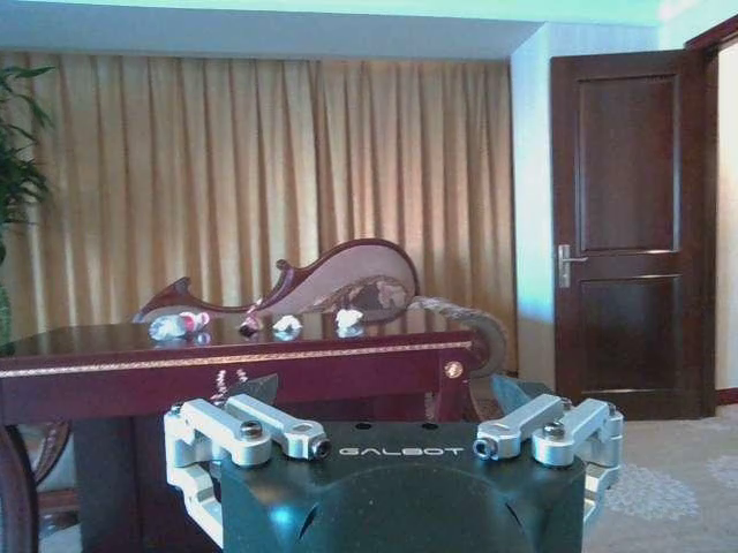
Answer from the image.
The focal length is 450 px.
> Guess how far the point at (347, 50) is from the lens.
292 cm.
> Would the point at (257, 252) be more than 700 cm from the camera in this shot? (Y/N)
N.
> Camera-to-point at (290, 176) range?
316 cm.
